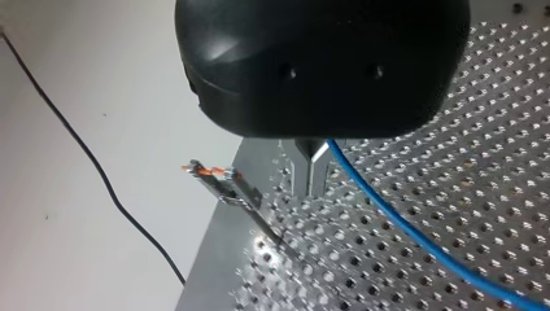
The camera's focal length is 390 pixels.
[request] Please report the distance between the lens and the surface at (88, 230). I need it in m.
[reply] roughly 1.24 meters
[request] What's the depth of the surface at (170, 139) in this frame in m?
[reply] roughly 1.32 meters
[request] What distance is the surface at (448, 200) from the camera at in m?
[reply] roughly 0.36 meters
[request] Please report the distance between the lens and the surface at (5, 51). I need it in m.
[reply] roughly 1.72 meters
